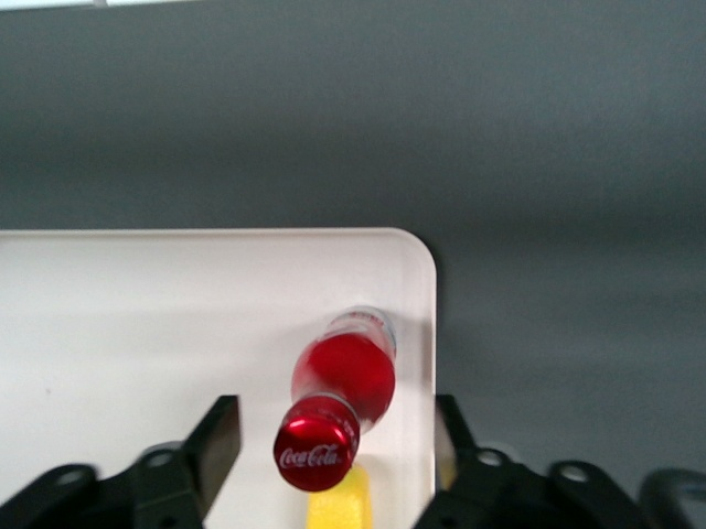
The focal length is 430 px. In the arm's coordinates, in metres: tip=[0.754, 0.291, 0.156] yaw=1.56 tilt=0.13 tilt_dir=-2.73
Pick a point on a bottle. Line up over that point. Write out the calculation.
Bottle: at (344, 369)
Spot straight below the gripper: (331, 411)
Offset right in the picture ≈ 0.002 m
Offset up in the picture ≈ 0.006 m
Picture right, in the arm's axes = (cos(yaw), sin(yaw)) = (cos(1.56), sin(1.56)) = (0.011, 1.000)
Picture up, in the arm's axes = (-sin(yaw), cos(yaw)) = (-1.000, 0.011)
Move = offset right × picture right + offset up × picture up = 0.002 × (0.011, 1.000) + 0.006 × (-1.000, 0.011) = (-0.006, 0.002) m
New position = tip + move = (0.754, 0.291) + (-0.006, 0.002) = (0.748, 0.293) m
Length of the move = √((-0.006)² + 0.002²) = 0.006 m
Lined up before moving (within 0.02 m)? 0.006 < 0.02, so yes
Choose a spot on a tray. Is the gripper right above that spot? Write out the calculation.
Tray: at (128, 327)
Spot straight below the gripper: (331, 411)
Offset right in the picture ≈ -0.175 m
Offset up in the picture ≈ 0.008 m
Picture right, in the arm's axes = (cos(yaw), sin(yaw)) = (cos(1.56), sin(1.56)) = (0.011, 1.000)
Picture up, in the arm's axes = (-sin(yaw), cos(yaw)) = (-1.000, 0.011)
Move = offset right × picture right + offset up × picture up = -0.175 × (0.011, 1.000) + 0.008 × (-1.000, 0.011) = (-0.010, -0.175) m
New position = tip + move = (0.754, 0.291) + (-0.010, -0.175) = (0.744, 0.116) m
Length of the move = √((-0.010)² + (-0.175)²) = 0.175 m
Lined up (within 0.02 m)? 0.175 ≥ 0.02, so no
